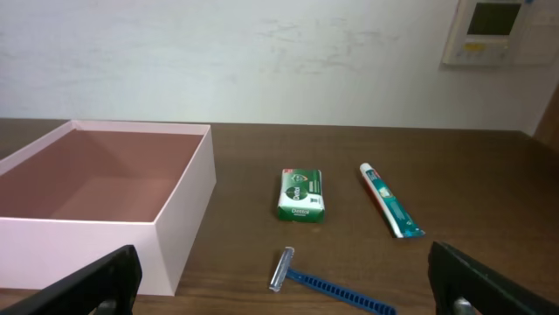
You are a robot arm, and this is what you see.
> Suppose the green soap pack gets carried past the toothpaste tube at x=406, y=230 to its far side. Would it go right or left across the image?
right
> Which direction, right or left in the image, do you nudge the green soap pack to move it nearer the toothpaste tube?
right
